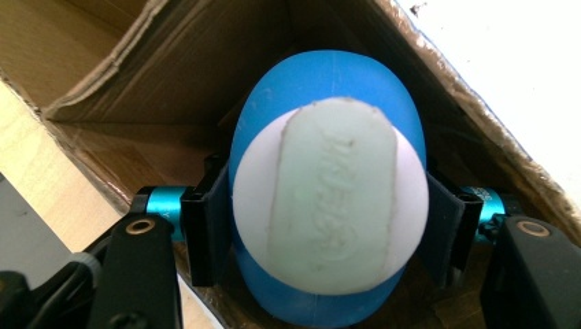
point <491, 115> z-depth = 3 in
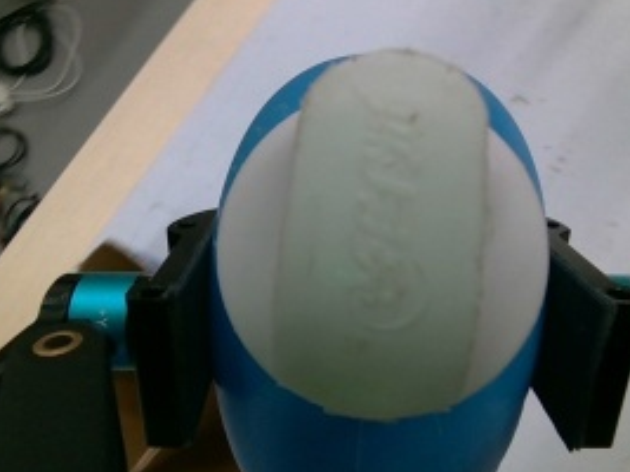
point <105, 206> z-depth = 21 in
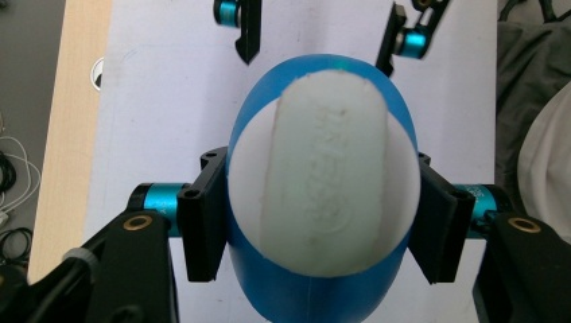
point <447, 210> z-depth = 3 in
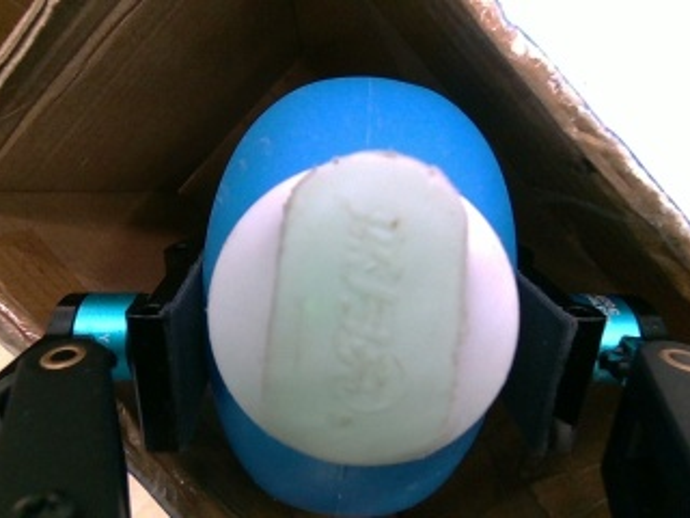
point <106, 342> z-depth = 3 in
